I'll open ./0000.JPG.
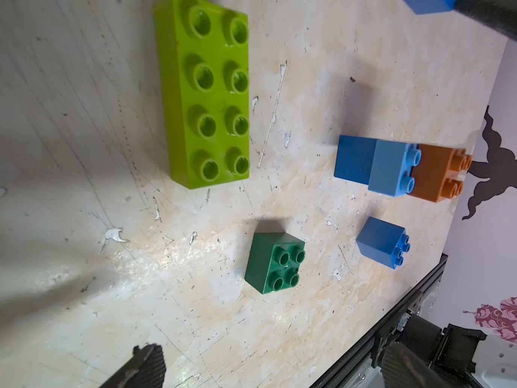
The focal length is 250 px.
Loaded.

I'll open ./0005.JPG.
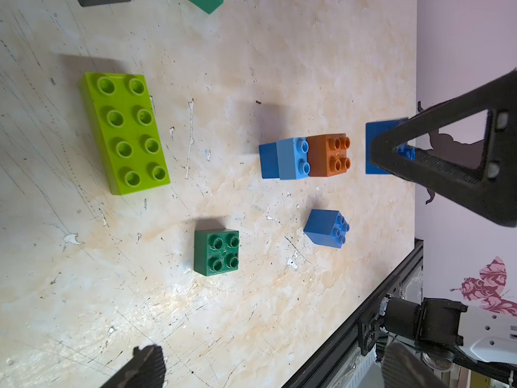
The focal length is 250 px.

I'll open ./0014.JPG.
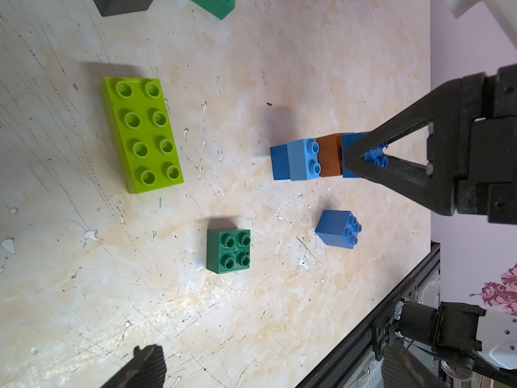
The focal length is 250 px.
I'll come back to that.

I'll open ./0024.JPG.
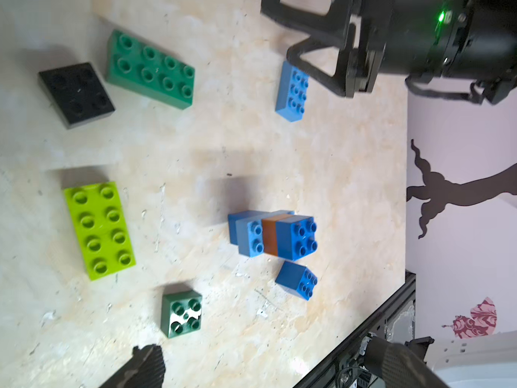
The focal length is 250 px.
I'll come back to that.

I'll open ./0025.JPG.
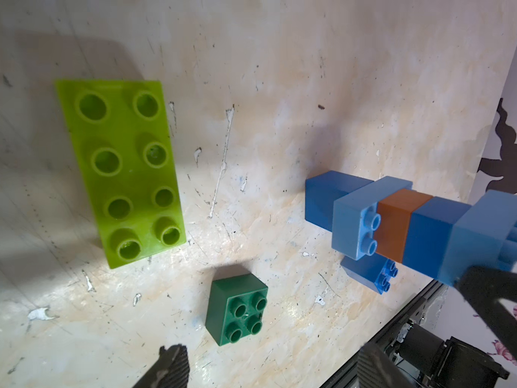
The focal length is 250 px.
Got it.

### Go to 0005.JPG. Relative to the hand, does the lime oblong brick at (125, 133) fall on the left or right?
My answer: left.

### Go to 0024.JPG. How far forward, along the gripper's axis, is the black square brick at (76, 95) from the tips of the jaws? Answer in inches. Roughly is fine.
5 in or so.

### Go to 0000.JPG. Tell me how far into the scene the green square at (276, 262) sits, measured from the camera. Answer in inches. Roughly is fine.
Maybe 6 in.

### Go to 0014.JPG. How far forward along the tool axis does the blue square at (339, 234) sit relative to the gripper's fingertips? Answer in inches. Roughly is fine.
That'd be 7 in.

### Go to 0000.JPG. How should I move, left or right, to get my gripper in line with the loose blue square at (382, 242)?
Easy: right.

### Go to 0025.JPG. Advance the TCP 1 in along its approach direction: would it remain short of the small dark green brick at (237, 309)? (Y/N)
Y

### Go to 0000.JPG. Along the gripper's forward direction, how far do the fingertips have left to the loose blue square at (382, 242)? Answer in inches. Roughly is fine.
Roughly 6 in ahead of the tips.

